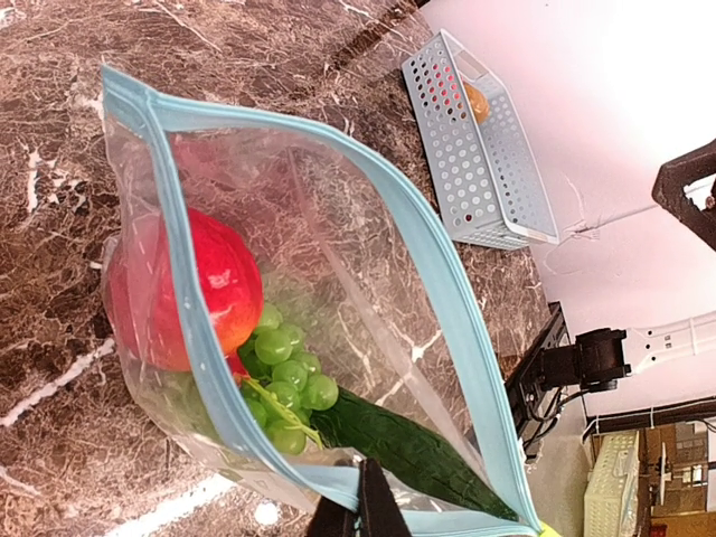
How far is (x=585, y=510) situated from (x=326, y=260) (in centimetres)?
70.8

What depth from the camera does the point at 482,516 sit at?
0.101 meters

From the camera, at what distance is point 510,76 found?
64.6 cm

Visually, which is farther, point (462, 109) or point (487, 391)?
point (462, 109)

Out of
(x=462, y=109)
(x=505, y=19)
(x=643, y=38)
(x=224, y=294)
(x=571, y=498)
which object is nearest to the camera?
(x=224, y=294)

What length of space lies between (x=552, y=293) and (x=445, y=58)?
0.507 metres

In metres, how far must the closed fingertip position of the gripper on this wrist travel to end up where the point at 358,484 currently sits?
0.017

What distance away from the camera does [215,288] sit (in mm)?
137

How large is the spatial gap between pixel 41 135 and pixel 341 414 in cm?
23.8

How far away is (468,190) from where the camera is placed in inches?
16.06

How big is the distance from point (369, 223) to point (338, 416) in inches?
8.19

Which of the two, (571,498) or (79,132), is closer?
(79,132)

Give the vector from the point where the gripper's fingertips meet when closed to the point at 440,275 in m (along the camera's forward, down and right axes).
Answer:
(0.013, -0.052, 0.023)

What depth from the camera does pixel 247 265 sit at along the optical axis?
0.518 feet

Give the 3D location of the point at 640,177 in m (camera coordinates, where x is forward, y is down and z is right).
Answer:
(0.531, -0.164, 0.520)

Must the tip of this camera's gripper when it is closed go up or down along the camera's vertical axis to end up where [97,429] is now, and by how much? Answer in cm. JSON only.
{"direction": "down", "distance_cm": 3.0}

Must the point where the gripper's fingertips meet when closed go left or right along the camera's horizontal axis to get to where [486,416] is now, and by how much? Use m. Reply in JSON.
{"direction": "right", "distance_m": 0.041}

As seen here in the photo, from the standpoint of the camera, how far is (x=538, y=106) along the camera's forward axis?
627 mm

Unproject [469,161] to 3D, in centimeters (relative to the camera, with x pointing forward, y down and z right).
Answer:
(40.7, -12.2, 13.6)

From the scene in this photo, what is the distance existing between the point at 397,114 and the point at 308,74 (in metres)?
0.138

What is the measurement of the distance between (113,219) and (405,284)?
0.260 metres

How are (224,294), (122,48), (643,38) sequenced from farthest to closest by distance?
(643,38) > (122,48) > (224,294)

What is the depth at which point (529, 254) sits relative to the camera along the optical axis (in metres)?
0.640

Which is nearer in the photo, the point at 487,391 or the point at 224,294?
the point at 487,391

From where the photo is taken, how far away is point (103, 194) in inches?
7.66

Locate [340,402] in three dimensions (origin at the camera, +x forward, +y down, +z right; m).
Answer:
(0.186, 0.067, -0.004)

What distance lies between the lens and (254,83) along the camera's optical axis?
11.78 inches
